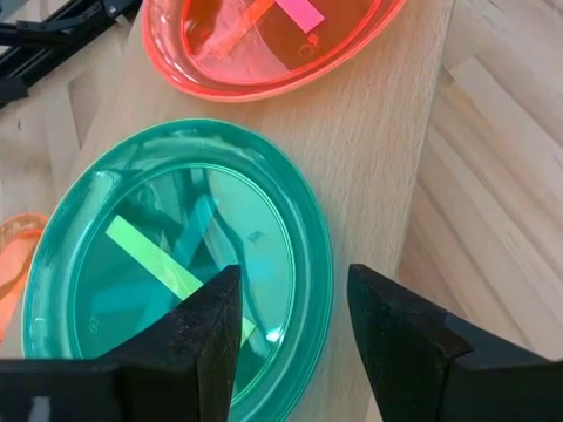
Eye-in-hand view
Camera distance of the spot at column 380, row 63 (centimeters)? I'd estimate 18.0 cm.
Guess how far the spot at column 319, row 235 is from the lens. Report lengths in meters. About 0.150 m.
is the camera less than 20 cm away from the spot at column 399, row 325 yes
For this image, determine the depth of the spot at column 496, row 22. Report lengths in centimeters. 32.5 cm or so.
